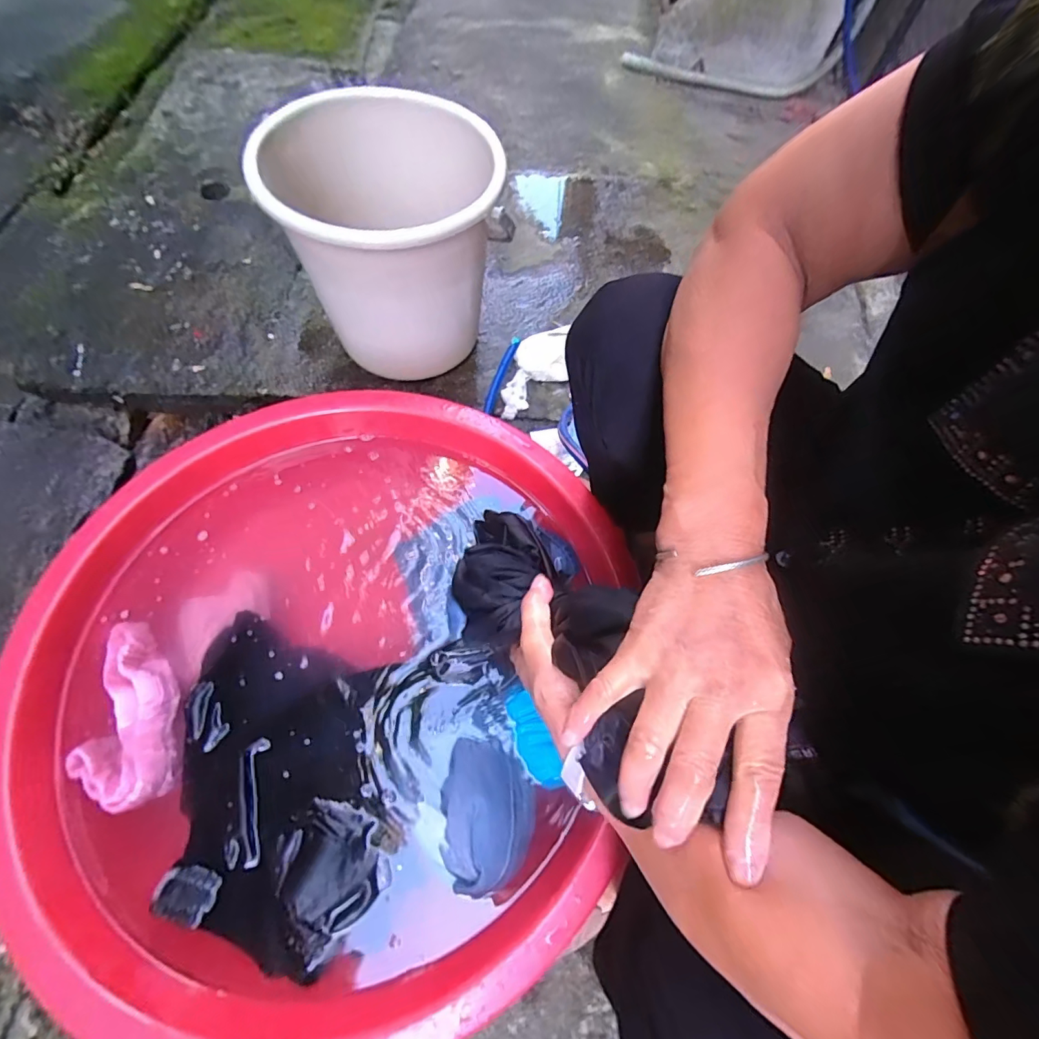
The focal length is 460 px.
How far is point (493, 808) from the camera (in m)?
0.464
